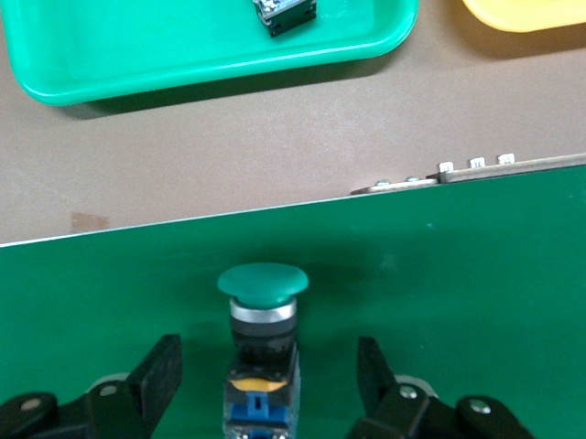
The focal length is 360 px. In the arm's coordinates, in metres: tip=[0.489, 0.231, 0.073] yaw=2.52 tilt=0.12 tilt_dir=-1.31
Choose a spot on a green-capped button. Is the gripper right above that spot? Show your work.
Green-capped button: pixel (263, 301)
Where the gripper would land: (272, 350)
Gap right in the image ≈ 0.001 m
Gap up in the image ≈ 0.031 m
Image right, in the arm's axes = (cos(yaw), sin(yaw)) = (cos(2.52), sin(2.52)) = (-0.813, 0.582)
Image up, in the arm's axes = (-sin(yaw), cos(yaw)) = (-0.582, -0.813)
Move = gap right × image right + gap up × image up = 0.001 × (-0.813, 0.582) + 0.031 × (-0.582, -0.813) = (-0.019, -0.025) m
Goal = tip + move = (0.489, 0.231) + (-0.019, -0.025) = (0.470, 0.206) m
Length of the move = √((-0.019)² + (-0.025)²) = 0.031 m
Lined up (within 0.02 m)? 0.031 ≥ 0.02, so no
